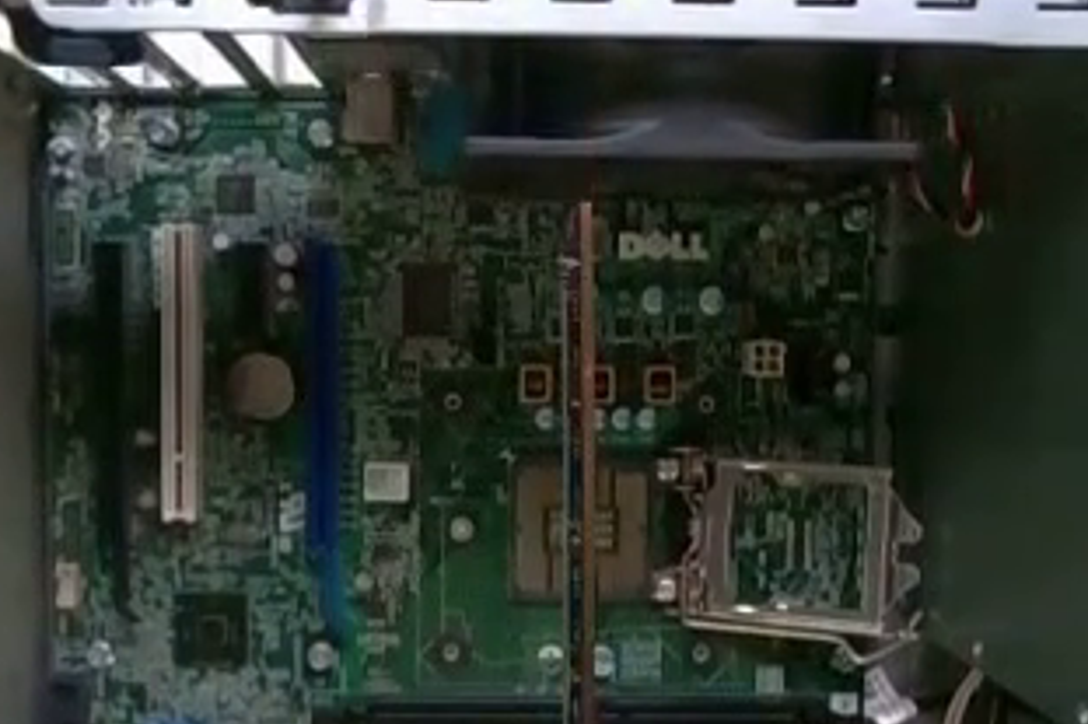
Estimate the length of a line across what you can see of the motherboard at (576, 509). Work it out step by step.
Physical size ≈ 24.4 cm
Edge pixels: (52, 506), (898, 511)
Size in pixels = √((898 - 52)² + (511 - 506)²) = 846 px
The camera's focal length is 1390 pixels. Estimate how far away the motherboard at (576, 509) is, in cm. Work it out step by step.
Depth = focal length · physical size / size in pixels = 1390 · 24.4 / 846 = 40.1 cm
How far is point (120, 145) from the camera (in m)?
0.401
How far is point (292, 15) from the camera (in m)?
0.247
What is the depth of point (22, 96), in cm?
38.7
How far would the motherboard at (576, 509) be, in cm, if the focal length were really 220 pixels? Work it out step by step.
Depth = focal length · physical size / size in pixels = 220 · 24.4 / 846 = 6.3 cm
